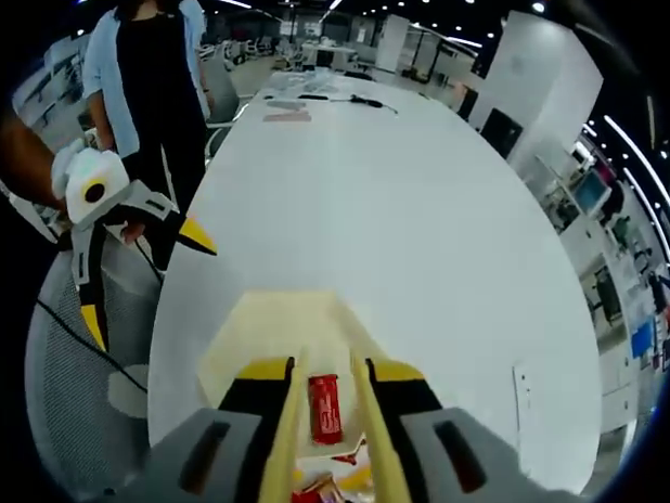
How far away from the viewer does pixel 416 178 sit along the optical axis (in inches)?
20.53

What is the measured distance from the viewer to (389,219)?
16.36 inches

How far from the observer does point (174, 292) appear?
268 millimetres

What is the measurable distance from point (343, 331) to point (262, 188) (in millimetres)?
301

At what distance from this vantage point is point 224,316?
0.876 feet

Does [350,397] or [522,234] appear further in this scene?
[522,234]

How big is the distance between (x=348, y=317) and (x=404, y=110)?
1008 millimetres

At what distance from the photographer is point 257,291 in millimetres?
295

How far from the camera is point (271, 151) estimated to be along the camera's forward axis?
1.613 ft

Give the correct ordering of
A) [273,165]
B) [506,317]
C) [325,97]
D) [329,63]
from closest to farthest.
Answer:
[506,317] < [273,165] < [325,97] < [329,63]

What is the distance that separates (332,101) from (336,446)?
100.5 cm

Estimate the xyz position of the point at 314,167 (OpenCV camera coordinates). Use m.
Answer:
(-0.043, -0.184, 0.473)

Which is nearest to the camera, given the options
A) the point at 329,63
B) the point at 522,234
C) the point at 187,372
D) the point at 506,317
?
the point at 187,372

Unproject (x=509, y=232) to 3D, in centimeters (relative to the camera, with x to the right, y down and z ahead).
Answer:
(47.1, -5.5, 48.4)

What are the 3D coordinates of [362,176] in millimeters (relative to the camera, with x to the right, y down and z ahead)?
(61, -166, 481)

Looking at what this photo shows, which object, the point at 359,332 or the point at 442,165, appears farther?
the point at 442,165

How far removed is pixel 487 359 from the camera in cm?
28.2

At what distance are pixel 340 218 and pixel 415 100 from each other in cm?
119.0

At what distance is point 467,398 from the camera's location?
0.242 metres

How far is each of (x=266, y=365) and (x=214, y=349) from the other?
171mm

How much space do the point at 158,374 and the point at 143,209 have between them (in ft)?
0.684

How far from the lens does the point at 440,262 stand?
0.378 metres
